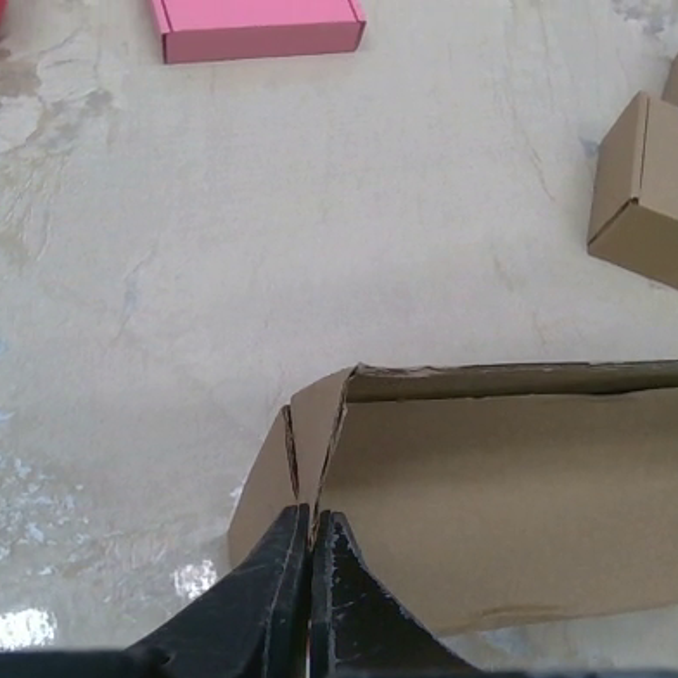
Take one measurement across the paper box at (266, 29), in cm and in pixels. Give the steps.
Actual size: about 12.8 cm
Endpoints: (159, 29), (362, 29)
Size in the image = 362 - 159 = 203 px
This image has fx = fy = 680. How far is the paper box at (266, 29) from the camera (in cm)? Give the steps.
Distance = focal length * actual size / size in the image = 680 * 12.8 / 203 = 42.9 cm
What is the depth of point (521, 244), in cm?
43.1
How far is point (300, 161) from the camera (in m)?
0.411
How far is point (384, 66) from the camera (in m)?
0.452
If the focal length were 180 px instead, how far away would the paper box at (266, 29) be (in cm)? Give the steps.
Distance = focal length * actual size / size in the image = 180 * 12.8 / 203 = 11.3 cm
